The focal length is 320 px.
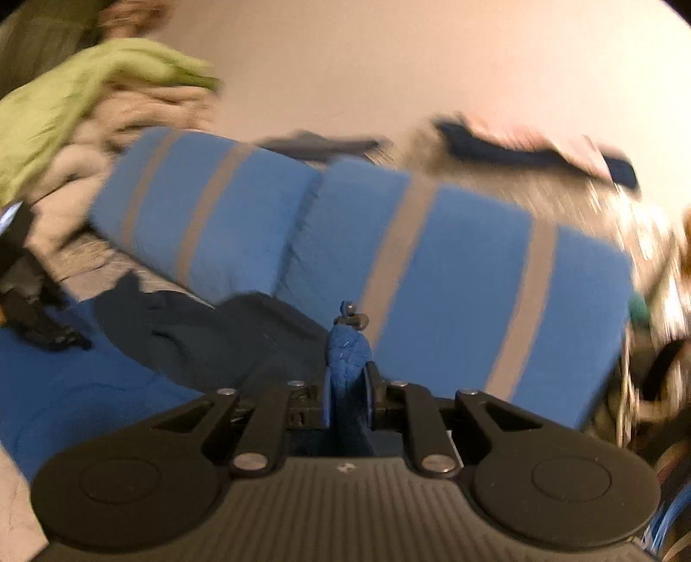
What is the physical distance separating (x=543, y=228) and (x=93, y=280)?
0.87 metres

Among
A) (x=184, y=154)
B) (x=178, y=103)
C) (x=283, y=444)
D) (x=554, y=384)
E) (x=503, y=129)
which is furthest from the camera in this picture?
(x=178, y=103)

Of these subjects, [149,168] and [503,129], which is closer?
[503,129]

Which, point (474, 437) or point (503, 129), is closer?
point (474, 437)

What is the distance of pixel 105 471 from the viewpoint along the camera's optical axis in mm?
42

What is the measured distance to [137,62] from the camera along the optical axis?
22.91 inches

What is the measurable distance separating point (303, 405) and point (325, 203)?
459 millimetres

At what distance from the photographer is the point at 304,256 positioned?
51.0 centimetres

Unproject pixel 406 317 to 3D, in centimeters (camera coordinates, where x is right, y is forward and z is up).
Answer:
(9.7, 45.3, -3.7)

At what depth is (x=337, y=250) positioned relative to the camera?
49.2cm

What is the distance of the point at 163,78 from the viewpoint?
0.68 m

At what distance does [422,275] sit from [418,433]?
40.0 cm

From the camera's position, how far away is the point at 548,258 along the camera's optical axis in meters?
0.39

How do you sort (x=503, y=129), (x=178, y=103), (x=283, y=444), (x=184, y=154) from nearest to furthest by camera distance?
(x=283, y=444) < (x=503, y=129) < (x=184, y=154) < (x=178, y=103)

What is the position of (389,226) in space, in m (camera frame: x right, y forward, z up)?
(0.076, 0.471, 0.101)

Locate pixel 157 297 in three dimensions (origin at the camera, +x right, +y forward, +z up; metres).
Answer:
(-0.280, 0.427, -0.007)

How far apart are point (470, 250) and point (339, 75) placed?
68.3cm

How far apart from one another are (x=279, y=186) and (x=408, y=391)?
0.55m

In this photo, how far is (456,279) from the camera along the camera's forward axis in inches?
17.01

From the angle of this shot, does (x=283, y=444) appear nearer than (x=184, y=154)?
Yes

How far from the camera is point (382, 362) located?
0.47 metres

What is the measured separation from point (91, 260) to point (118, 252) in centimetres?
7.5

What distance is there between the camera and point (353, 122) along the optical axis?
0.77 metres
